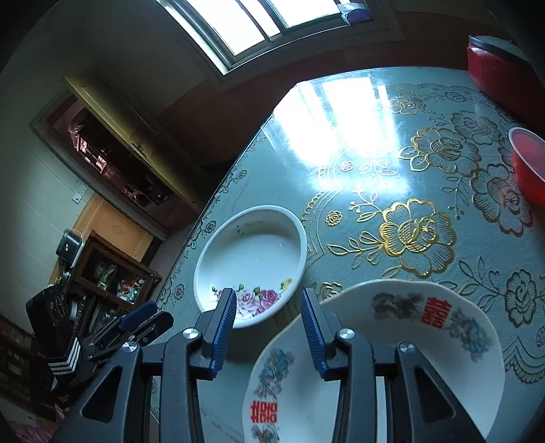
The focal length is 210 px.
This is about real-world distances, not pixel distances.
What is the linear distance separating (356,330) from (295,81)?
1496 mm

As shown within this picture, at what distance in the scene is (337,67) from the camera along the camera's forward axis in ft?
3.036

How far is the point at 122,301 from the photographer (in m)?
1.612

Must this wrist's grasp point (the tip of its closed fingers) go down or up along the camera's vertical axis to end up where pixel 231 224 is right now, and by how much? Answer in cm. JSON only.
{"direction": "up", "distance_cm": 5.4}

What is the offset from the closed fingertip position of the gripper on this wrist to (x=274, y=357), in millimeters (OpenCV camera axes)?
(4, 57, 15)

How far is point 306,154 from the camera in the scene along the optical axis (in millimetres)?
340

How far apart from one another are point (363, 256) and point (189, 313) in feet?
0.798

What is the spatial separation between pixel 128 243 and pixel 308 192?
238.5 centimetres

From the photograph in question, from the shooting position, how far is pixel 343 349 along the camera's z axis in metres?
0.071

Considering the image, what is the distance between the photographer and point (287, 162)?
35.1 cm

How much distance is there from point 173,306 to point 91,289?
1825 millimetres

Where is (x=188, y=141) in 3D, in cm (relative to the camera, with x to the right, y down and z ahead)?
(-88.3, -105.9, 205.5)

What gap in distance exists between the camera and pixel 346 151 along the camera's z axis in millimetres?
295

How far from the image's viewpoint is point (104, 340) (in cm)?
15.2

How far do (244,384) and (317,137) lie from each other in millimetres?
399

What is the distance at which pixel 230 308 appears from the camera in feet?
0.338

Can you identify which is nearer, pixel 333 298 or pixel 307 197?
pixel 333 298

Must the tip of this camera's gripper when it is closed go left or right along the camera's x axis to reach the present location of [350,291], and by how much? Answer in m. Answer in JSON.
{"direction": "right", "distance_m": 0.059}

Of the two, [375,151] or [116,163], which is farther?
[116,163]

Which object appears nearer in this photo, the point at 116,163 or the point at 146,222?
the point at 146,222

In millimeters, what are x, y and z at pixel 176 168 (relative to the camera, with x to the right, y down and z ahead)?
(-1014, -757, 2097)

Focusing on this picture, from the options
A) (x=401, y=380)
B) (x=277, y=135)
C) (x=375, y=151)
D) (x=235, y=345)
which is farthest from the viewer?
(x=277, y=135)

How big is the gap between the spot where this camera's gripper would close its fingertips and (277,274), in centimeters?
10.3

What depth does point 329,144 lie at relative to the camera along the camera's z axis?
0.323 metres

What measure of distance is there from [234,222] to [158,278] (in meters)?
2.039

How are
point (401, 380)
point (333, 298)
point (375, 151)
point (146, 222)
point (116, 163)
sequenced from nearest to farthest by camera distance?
1. point (401, 380)
2. point (333, 298)
3. point (375, 151)
4. point (146, 222)
5. point (116, 163)

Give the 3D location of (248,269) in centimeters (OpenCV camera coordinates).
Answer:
(-2.5, 4.1, 25.8)
